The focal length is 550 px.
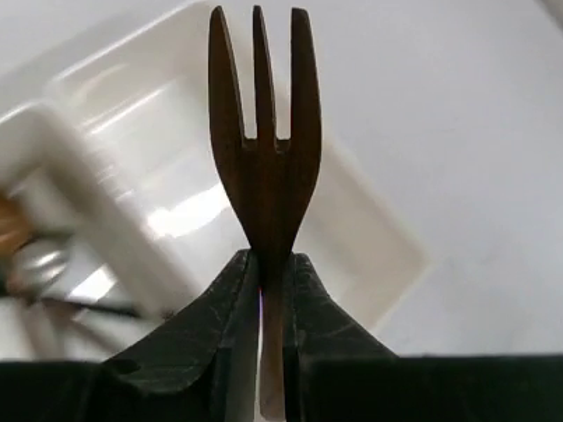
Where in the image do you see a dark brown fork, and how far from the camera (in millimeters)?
[264,140], 128 millimeters

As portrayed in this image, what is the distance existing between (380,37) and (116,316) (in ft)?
1.235

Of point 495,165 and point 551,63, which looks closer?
point 495,165

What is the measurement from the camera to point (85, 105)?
39.7 centimetres

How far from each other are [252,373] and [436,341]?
42.4 centimetres

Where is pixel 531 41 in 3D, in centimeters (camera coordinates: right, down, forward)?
(29.9, -20.3, 64.1)

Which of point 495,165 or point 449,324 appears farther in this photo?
point 495,165

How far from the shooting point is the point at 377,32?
563 millimetres

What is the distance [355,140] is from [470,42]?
0.674 ft

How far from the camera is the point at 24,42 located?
1.434ft

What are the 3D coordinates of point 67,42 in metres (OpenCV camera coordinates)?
(-0.176, -0.139, 0.449)

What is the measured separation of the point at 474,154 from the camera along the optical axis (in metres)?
0.566

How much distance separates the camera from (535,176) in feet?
1.930

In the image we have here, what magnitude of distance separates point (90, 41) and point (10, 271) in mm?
201

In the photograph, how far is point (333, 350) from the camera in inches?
3.18

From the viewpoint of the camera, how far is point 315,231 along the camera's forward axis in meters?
0.476

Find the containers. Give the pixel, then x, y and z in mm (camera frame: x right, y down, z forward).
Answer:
(400, 280), at (92, 53, 422)

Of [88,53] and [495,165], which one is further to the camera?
[495,165]

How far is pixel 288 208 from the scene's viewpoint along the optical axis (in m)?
0.131
